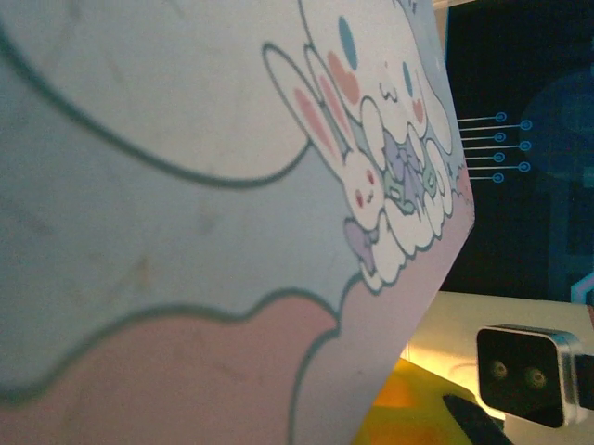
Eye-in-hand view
Camera distance of the spot at pixel [506, 296]? Measure in cm. No need to be exact. 61 centimetres.
How far away does the spot at pixel [497, 63] sit from the point where this was shot? Measure in cm. No need to be exact. 65 centimetres.
Say whether the spot at pixel [505, 417] is located less than 7.4 centimetres from the camera that shot this. Return a boolean. False
How do the spot at pixel [536, 308] and the spot at pixel [541, 185] compare, which is closer to the camera? The spot at pixel [536, 308].
